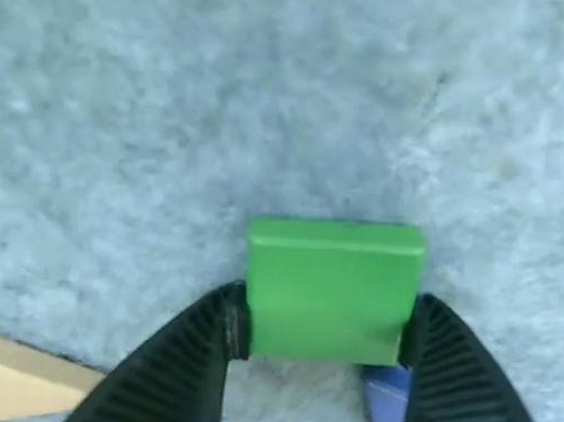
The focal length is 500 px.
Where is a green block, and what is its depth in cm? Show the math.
Position in the image: (334, 288)
Opposite edges: (246, 284), (415, 296)
Apparent span = √((415 - 246)² + (296 - 284)²) = 169 px
True span ≈ 3.3 cm
Distance from the camera = focal length · true span / apparent span = 500 · 3.3 / 169 = 9.8 cm
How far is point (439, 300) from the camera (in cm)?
10.9
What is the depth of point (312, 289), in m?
0.10
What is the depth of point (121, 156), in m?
0.10
